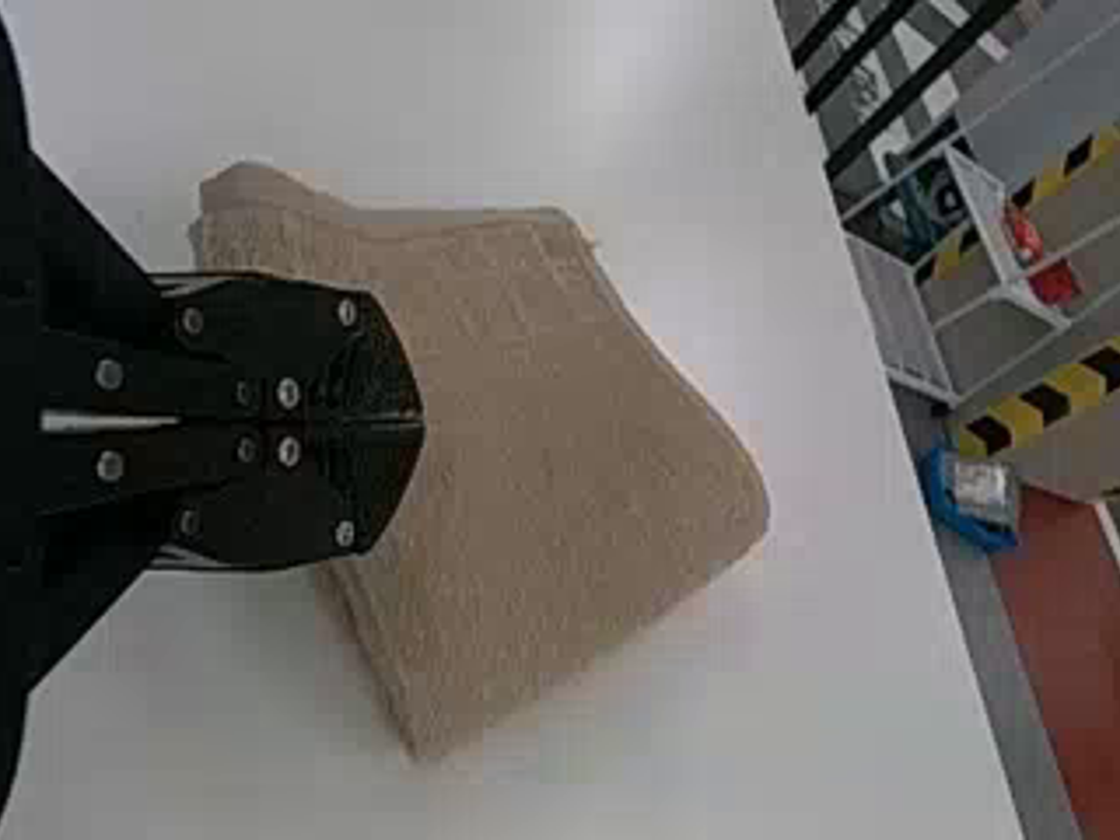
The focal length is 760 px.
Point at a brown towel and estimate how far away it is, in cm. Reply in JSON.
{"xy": [502, 593], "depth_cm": 27.5}
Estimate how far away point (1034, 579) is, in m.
2.242
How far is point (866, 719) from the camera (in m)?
0.382
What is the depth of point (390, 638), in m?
0.252
